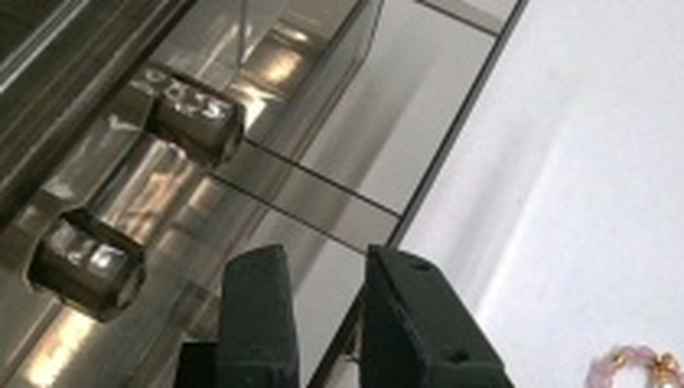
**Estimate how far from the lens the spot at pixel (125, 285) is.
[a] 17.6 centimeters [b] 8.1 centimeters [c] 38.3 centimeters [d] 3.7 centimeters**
b

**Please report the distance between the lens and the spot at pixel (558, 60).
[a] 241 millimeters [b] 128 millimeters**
a

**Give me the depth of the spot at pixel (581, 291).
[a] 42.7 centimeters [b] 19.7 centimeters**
b

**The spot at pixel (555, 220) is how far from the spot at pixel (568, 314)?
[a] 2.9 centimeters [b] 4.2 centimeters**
a

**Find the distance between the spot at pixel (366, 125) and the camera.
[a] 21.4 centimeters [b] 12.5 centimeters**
a

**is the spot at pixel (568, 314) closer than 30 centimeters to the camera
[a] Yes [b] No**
a

